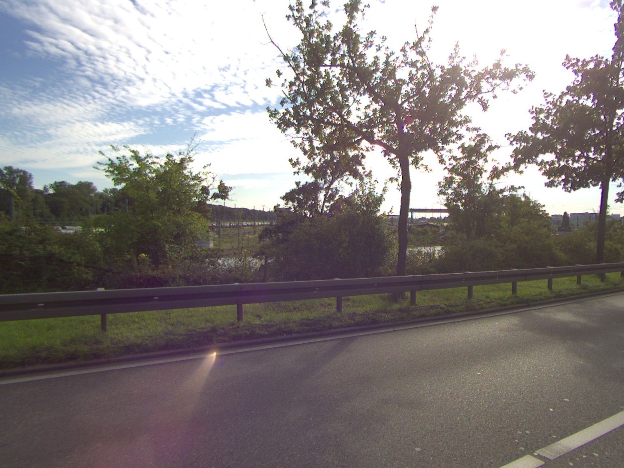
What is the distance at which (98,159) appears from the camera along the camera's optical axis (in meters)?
10.2

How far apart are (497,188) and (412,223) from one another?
182 inches

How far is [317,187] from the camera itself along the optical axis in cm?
1918

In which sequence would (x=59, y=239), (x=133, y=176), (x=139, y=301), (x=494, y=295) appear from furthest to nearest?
(x=133, y=176) → (x=494, y=295) → (x=59, y=239) → (x=139, y=301)

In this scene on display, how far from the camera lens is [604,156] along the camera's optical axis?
1508 cm

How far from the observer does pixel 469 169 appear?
20641mm

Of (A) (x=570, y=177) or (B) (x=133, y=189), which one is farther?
(A) (x=570, y=177)

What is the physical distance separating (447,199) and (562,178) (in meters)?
5.26

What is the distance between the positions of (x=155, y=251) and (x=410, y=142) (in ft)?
24.8

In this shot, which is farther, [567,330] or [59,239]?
[59,239]

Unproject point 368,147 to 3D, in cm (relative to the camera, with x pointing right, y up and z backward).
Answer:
(142, 207, -998)

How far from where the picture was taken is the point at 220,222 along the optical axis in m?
11.8

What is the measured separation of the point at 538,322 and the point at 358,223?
20.5 ft

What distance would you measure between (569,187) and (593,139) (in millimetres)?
1793

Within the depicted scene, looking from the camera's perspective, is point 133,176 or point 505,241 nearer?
point 133,176

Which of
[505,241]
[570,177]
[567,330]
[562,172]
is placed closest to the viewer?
[567,330]

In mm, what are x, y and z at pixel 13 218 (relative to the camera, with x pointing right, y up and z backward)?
(-6590, 332, -8752)

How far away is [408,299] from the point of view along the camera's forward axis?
8.62 metres

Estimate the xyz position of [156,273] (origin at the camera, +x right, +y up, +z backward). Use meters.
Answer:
(-3.70, -0.91, -9.45)

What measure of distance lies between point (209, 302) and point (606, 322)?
23.8 ft

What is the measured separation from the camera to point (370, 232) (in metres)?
12.7

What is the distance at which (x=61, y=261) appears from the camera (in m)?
8.66

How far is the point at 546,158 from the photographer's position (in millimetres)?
17158
